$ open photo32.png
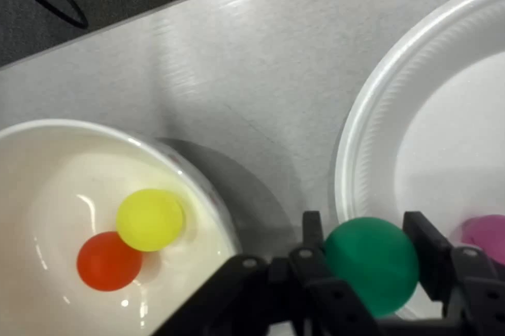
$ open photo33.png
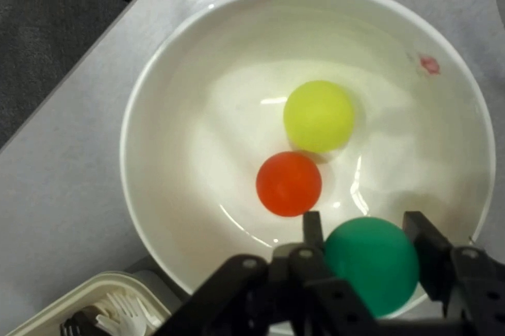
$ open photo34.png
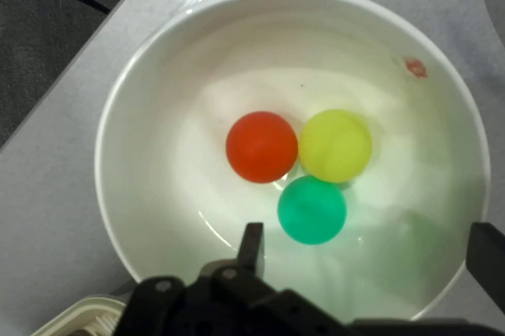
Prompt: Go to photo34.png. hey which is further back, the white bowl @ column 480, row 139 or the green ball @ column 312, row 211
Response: green ball

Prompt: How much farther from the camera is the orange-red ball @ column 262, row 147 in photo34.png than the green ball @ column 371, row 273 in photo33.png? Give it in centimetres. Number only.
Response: 5.4

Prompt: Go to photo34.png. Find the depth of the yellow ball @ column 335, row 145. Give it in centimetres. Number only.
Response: 20.0

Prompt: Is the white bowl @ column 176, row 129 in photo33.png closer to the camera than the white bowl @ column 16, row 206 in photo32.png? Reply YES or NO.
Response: YES

